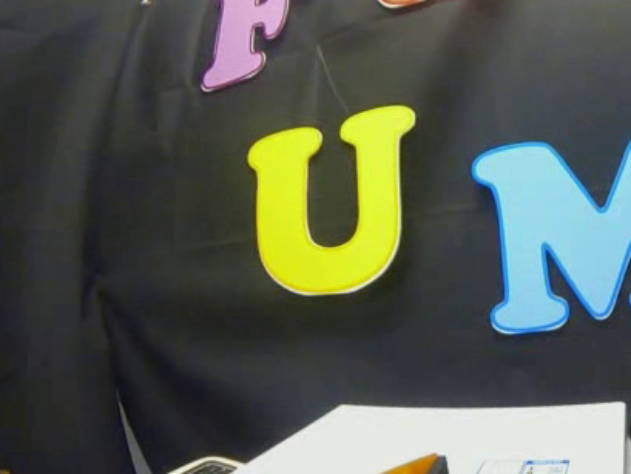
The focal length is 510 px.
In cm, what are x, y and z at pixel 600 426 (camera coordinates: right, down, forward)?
(29.0, 24.2, 43.3)

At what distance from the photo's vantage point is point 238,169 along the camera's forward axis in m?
0.887

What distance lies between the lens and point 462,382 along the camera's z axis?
646mm

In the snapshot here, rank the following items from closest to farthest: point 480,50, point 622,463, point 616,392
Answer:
point 622,463 < point 616,392 < point 480,50

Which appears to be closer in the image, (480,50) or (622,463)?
(622,463)

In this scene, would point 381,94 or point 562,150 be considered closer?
point 562,150

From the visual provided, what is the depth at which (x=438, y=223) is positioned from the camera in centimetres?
67.8

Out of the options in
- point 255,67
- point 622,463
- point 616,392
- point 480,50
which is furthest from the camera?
point 255,67

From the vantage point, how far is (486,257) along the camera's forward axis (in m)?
0.637

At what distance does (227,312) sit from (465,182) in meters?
0.487

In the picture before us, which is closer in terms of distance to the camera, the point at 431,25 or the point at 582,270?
the point at 582,270

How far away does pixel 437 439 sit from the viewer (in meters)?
0.505

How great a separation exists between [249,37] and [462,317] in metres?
0.724

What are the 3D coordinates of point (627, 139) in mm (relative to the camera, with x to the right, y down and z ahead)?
(399, -155, 544)

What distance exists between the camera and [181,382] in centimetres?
91.3

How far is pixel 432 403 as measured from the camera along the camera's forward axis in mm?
668

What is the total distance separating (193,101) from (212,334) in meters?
0.498

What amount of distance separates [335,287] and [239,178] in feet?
0.962

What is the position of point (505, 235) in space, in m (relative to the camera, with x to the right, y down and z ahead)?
(0.254, -0.003, 0.624)

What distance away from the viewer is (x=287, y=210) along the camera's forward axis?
81.6cm

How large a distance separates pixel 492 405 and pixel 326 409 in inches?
10.86

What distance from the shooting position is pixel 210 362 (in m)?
0.893

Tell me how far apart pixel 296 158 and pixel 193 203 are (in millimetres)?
249
